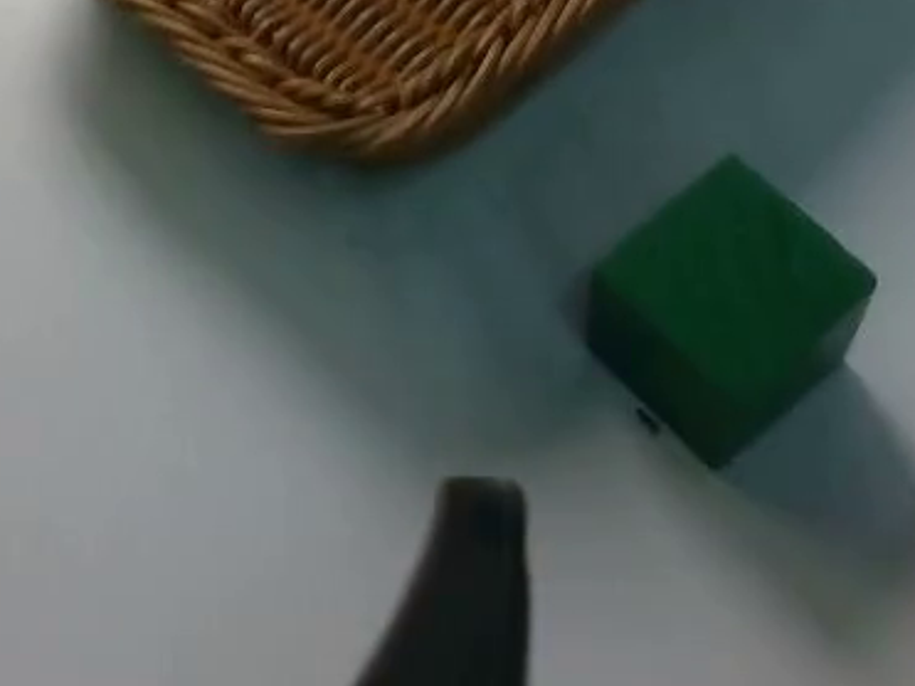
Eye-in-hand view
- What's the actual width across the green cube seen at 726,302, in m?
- 0.065 meters.
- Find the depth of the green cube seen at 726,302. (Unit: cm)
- 35.6 centimeters.
